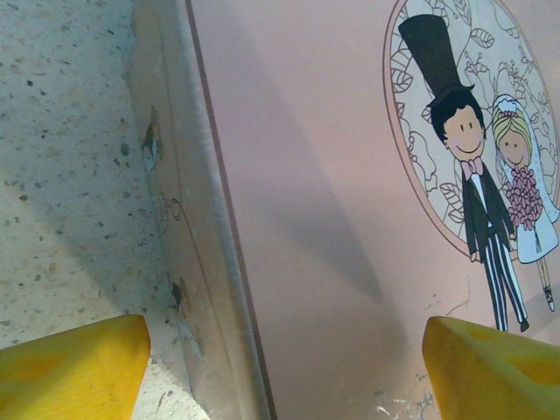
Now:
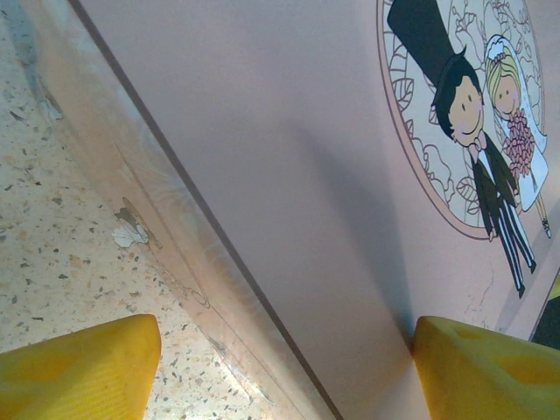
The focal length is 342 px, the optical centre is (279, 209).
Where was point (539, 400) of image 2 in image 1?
on the gripper
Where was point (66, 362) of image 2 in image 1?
on the gripper
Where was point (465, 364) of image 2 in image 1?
on the gripper
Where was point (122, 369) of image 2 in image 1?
on the gripper
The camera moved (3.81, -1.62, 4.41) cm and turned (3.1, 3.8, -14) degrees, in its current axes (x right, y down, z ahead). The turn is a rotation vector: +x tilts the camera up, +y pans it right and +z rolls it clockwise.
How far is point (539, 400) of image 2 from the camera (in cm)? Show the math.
In image 1: it moves with the camera, so can't triangulate
Estimated depth ≈ 5.5 cm
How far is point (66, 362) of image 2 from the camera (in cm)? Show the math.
In image 1: it moves with the camera, so can't triangulate
Estimated depth ≈ 7.0 cm
